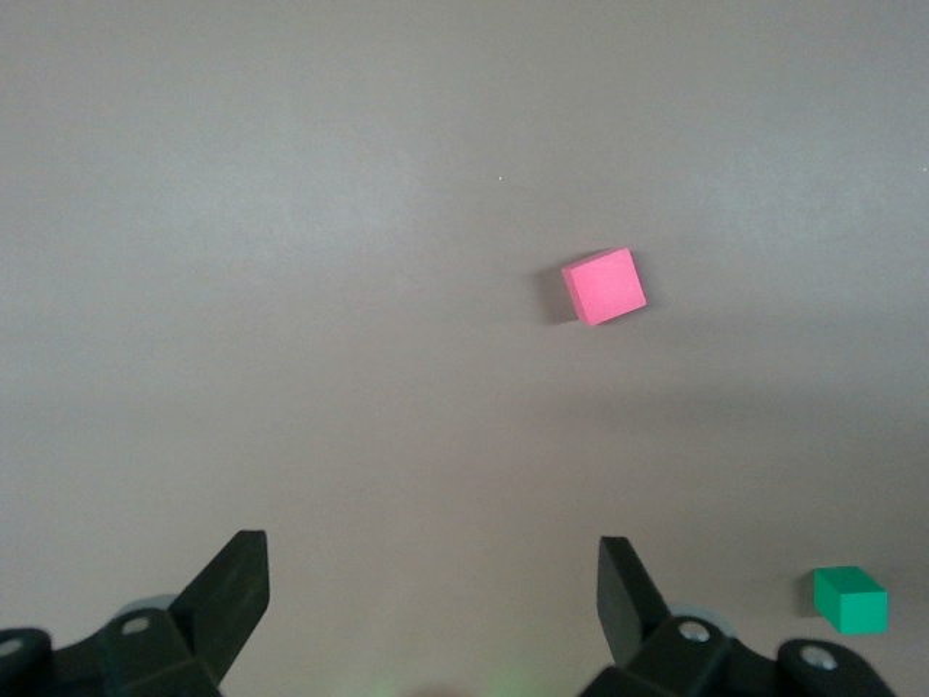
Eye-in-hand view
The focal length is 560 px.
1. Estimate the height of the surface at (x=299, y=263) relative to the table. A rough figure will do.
0 cm.
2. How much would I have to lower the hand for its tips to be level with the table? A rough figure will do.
46 cm.
